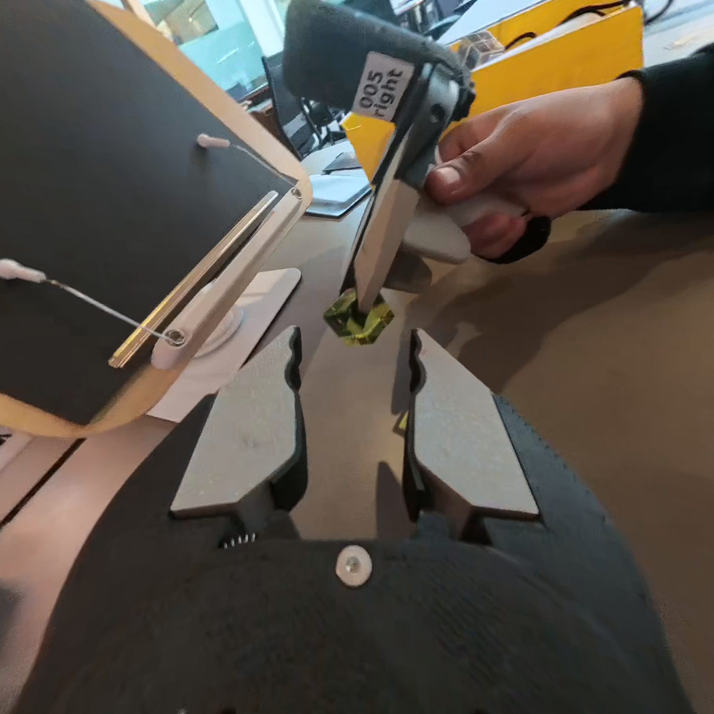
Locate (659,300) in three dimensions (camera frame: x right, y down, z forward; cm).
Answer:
(18.7, -3.5, 18.5)

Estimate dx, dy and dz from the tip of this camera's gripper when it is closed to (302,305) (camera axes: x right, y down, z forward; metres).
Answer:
(-0.062, -0.043, 0.185)

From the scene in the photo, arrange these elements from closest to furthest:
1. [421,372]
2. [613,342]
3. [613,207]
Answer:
[421,372] < [613,342] < [613,207]

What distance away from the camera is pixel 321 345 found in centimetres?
27.9

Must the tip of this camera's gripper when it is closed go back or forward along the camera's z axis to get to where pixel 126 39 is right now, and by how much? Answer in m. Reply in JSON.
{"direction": "forward", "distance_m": 0.108}

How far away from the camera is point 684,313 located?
17.4 cm

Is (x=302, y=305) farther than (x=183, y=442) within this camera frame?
Yes

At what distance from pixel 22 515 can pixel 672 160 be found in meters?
0.586

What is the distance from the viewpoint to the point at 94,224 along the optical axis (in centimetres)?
19.9

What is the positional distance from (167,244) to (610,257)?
12.81 inches

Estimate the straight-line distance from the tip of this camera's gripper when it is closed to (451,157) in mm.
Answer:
136

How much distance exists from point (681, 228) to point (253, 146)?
36.9 cm

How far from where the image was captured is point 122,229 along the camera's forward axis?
0.681 ft

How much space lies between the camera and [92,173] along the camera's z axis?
209mm

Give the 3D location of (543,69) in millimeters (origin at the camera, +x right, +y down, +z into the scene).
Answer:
(169, -261, 272)

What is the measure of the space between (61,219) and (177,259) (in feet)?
0.212

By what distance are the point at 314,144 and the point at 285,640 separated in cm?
330.8

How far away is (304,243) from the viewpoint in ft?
1.448

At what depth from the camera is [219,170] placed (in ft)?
0.889

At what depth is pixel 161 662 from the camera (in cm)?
4.0

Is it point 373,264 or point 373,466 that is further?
point 373,466

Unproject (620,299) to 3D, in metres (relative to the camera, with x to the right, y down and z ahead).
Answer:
(0.172, -0.038, 0.195)

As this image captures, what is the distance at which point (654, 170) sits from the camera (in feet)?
0.609

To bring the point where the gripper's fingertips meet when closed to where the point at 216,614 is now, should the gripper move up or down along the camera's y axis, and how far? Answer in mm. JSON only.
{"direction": "down", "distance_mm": 53}

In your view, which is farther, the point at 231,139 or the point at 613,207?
the point at 231,139

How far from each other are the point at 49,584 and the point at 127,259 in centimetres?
24.7

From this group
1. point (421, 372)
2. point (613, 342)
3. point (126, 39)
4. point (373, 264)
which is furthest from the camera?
point (126, 39)
